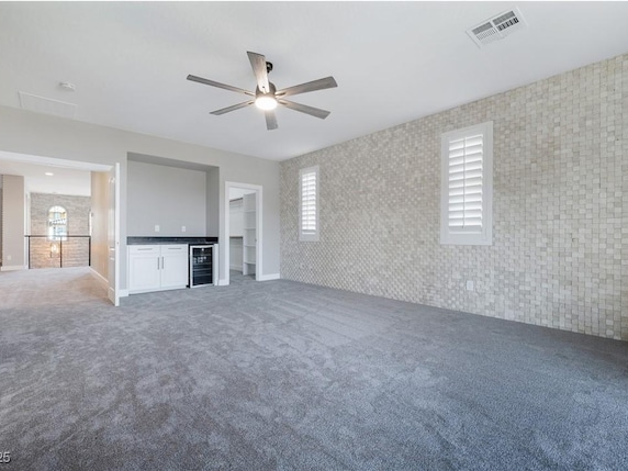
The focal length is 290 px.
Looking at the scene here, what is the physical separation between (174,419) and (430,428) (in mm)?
1360

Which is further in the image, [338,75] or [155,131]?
[155,131]

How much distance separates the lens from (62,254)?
10.4 metres

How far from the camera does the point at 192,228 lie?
625 cm

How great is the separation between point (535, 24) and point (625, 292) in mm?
2615

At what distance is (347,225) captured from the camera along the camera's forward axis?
5.46 metres

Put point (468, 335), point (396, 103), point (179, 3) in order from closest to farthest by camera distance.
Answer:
point (179, 3) → point (468, 335) → point (396, 103)

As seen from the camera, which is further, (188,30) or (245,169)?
(245,169)

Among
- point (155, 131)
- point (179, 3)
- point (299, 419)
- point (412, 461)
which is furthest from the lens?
point (155, 131)

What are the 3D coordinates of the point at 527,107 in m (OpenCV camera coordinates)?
(2.46, -1.49, 3.50)

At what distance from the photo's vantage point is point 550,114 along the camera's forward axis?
132 inches

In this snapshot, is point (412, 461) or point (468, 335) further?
point (468, 335)

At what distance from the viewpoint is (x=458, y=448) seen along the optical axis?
4.58 ft

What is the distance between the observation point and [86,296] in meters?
4.58

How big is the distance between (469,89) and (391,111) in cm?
97

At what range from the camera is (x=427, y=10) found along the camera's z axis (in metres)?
2.30

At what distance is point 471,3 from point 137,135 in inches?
193

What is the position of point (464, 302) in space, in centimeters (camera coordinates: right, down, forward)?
(199, 89, 397)

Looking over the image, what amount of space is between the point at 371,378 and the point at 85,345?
2.54 meters

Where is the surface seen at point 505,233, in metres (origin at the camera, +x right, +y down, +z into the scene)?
(2.30, -0.03, 3.64)

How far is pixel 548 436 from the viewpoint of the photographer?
59.5 inches

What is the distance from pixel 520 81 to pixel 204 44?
3449 mm

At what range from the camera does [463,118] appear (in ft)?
13.0
